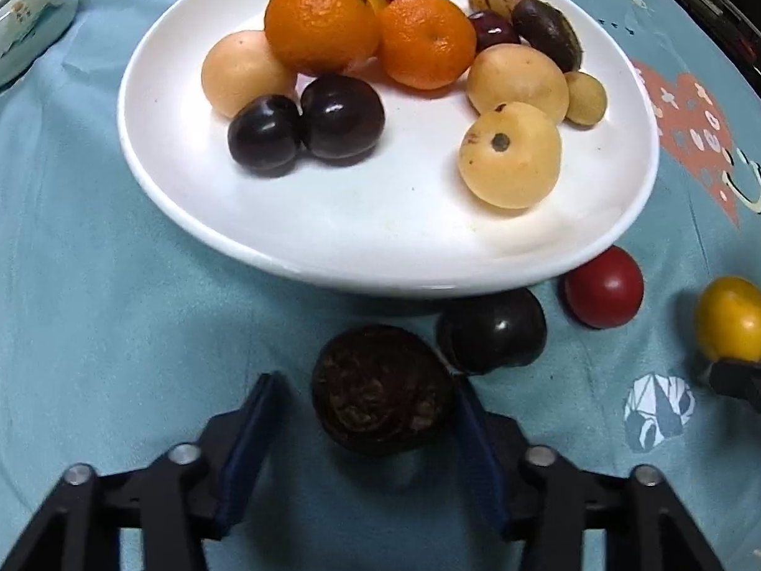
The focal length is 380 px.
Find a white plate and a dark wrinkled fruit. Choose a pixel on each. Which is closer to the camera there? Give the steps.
White plate: pixel (394, 224), depth ≈ 13.4 cm
Dark wrinkled fruit: pixel (384, 392), depth ≈ 10.2 cm
Compare the depths: 10.2 < 13.4
Answer: dark wrinkled fruit
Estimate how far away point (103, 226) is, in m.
0.14
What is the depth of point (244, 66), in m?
0.13
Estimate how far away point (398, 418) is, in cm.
10.0
